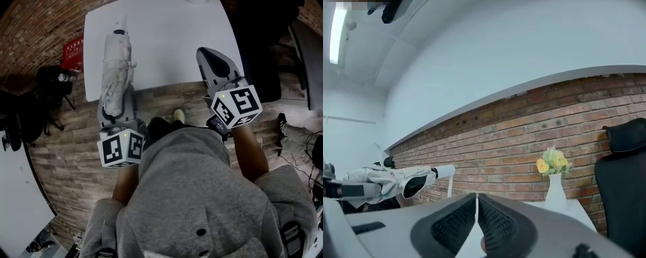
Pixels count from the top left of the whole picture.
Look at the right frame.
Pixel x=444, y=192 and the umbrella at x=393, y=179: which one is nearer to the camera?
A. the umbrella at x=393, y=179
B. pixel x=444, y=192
A
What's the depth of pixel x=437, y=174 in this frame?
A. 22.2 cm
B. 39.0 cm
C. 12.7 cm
A
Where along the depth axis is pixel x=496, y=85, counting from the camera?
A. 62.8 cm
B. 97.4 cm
A
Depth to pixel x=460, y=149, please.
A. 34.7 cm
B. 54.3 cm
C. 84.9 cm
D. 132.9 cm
C
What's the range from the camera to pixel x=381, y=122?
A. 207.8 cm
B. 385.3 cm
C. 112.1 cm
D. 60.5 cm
A
